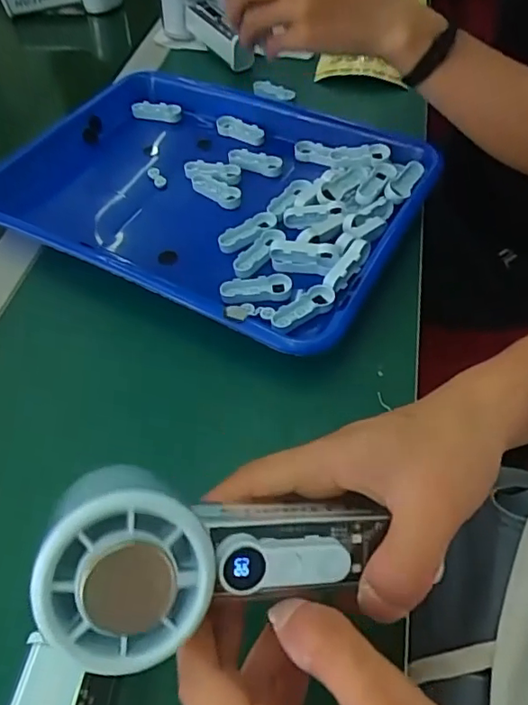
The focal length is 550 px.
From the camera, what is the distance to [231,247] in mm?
411

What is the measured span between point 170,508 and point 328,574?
0.068 metres

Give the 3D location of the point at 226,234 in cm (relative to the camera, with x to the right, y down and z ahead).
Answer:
(-2.9, -9.0, 41.3)

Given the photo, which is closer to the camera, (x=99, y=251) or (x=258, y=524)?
(x=258, y=524)

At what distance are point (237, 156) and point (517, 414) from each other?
325mm

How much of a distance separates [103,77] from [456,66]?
538 mm

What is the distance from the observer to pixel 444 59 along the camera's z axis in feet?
1.301

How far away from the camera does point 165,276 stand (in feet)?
1.309

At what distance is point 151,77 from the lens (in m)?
0.514

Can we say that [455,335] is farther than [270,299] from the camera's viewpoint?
Yes

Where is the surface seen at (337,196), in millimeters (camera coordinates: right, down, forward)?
(58, -123, 429)

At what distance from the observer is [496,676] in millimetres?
313

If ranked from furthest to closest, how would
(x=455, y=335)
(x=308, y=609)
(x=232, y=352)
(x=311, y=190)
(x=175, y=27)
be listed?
(x=455, y=335)
(x=175, y=27)
(x=311, y=190)
(x=232, y=352)
(x=308, y=609)

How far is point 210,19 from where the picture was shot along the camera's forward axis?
1.796ft

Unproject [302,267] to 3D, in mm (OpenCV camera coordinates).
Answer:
(28, -62, 397)

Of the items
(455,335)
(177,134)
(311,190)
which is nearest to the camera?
(311,190)

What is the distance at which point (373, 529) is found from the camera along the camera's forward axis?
8.72 inches

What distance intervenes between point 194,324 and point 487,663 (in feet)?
0.884

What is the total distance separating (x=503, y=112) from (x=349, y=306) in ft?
0.668

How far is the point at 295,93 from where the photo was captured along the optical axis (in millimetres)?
531

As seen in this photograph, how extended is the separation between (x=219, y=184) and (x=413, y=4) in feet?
0.620

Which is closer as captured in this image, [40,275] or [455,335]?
[40,275]

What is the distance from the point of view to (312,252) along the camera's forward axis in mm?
389
